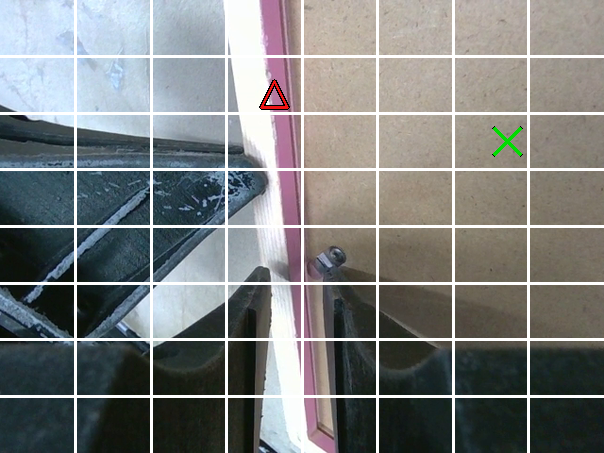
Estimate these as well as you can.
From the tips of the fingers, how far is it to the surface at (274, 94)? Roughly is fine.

About 63 mm from the surface at (274, 94).

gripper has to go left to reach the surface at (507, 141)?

No.

